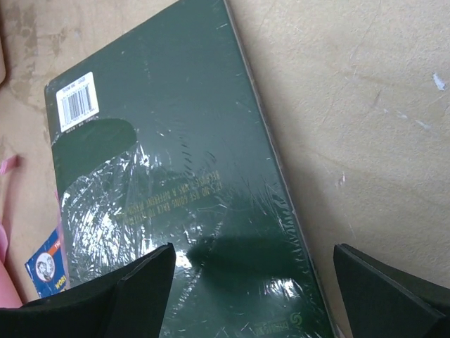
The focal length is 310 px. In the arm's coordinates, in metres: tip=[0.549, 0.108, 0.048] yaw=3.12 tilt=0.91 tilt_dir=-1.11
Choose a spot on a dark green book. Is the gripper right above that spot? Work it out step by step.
Dark green book: at (167, 177)
Where the gripper would land: (256, 247)
Gap right in the picture ≈ -0.054 m
Gap up in the picture ≈ 0.035 m
Picture right, in the arm's axes = (cos(yaw), sin(yaw)) = (cos(3.12), sin(3.12)) = (-1.000, 0.022)
Picture up, in the arm's axes = (-sin(yaw), cos(yaw)) = (-0.022, -1.000)
Move = gap right × picture right + gap up × picture up = -0.054 × (-1.000, 0.022) + 0.035 × (-0.022, -1.000) = (0.053, -0.036) m
New position = tip + move = (0.549, 0.108) + (0.053, -0.036) = (0.602, 0.072) m
Length of the move = √(0.053² + (-0.036)²) = 0.064 m
Lined up (within 0.02 m)? 0.064 ≥ 0.02, so no
